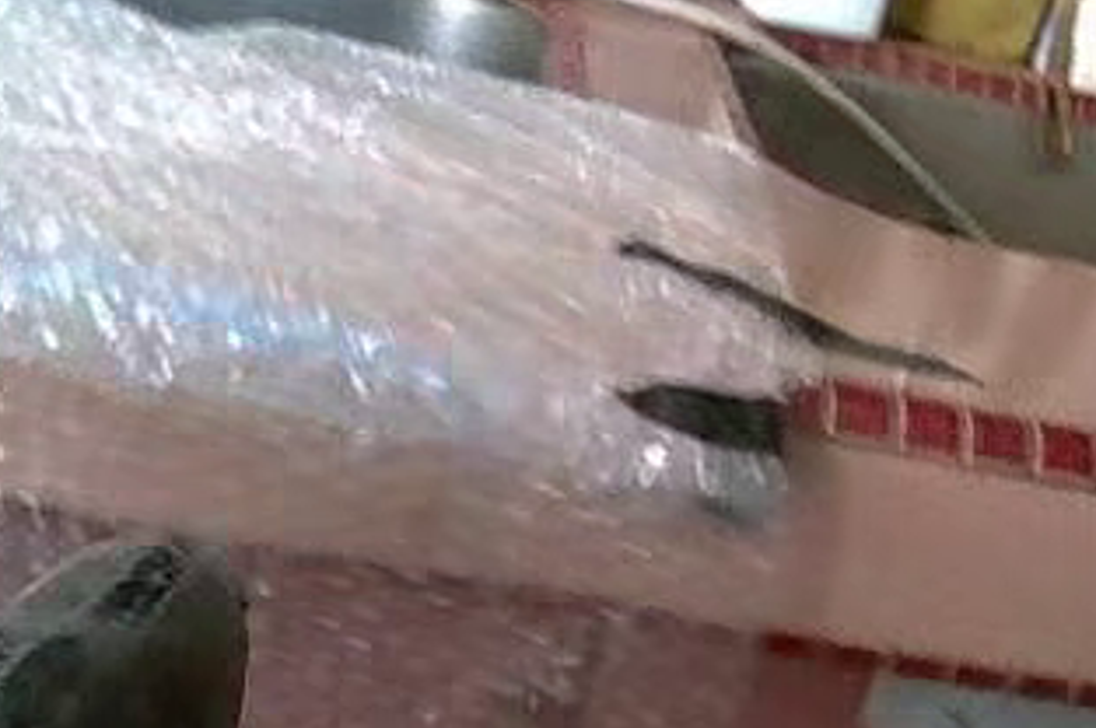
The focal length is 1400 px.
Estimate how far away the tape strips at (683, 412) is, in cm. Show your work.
True size ≈ 4.2 cm
Edges: (626, 403), (785, 430)
Size in the image = √((785 - 626)² + (430 - 403)²) = 161 px
Depth = focal length × true size / size in the image = 1400 × 4.2 / 161 = 36.5 cm
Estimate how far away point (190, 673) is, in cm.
9.0
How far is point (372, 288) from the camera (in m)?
0.343
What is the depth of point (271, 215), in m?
0.356
